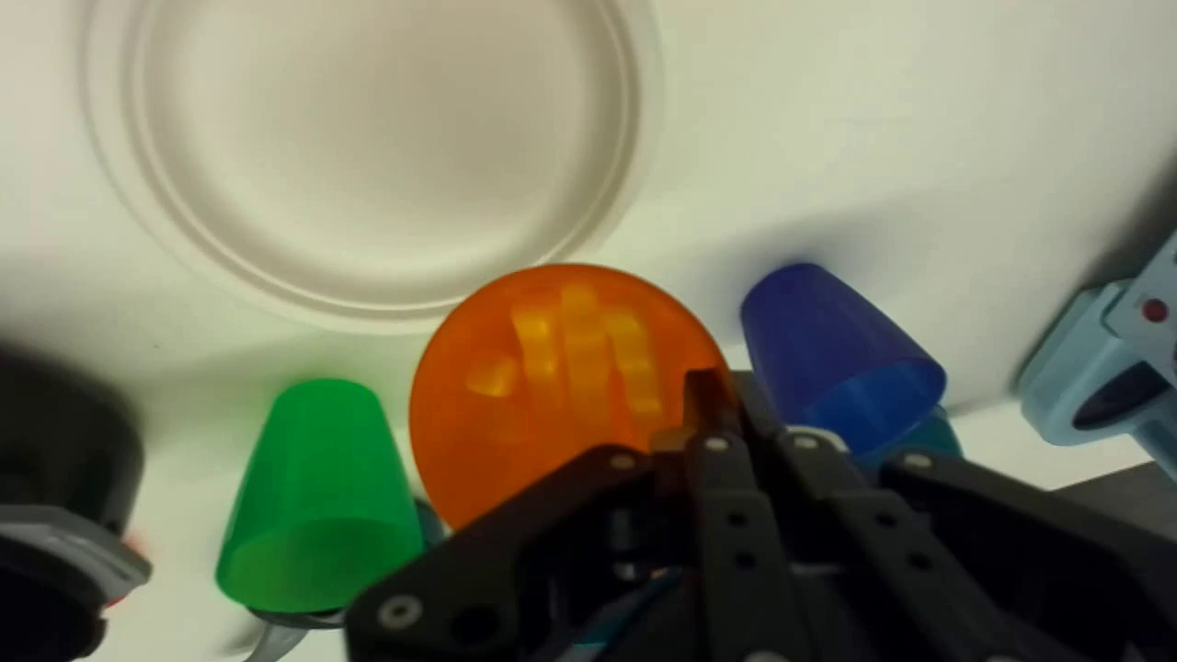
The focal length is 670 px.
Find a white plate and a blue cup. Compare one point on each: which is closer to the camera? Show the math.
White plate: pixel (370, 150), depth ≈ 23.8 cm
Blue cup: pixel (880, 401), depth ≈ 33.1 cm
Comparison: 23.8 < 33.1
Answer: white plate
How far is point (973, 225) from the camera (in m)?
0.362
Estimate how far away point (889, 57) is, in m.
0.268
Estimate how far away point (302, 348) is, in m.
0.301
